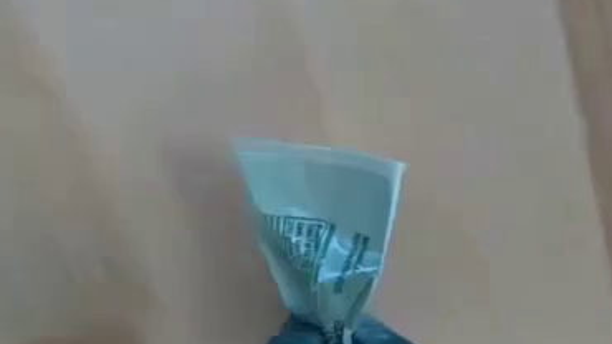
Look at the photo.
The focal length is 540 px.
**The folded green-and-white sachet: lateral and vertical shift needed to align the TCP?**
Left by 4 millimeters, up by 20 millimeters.

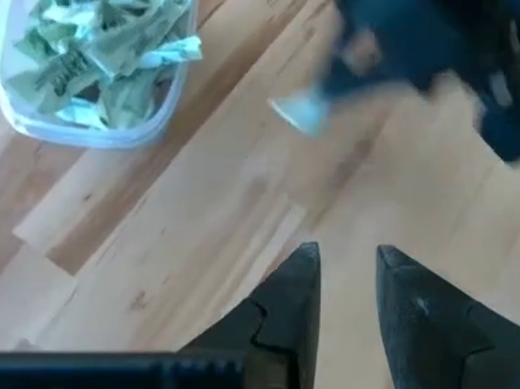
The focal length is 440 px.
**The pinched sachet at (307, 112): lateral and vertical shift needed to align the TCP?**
Left by 14 millimeters, up by 6 millimeters.

